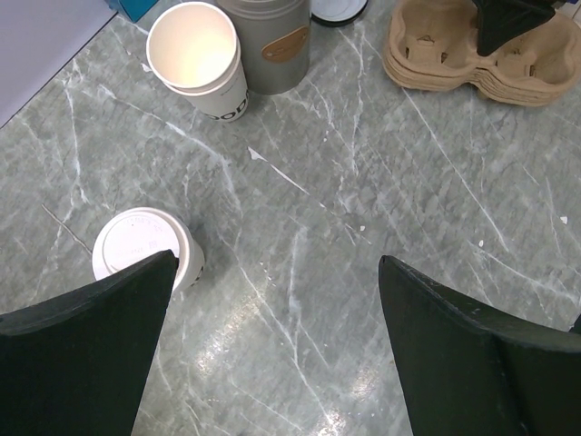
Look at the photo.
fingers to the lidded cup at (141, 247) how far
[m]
It measures 0.205 metres.
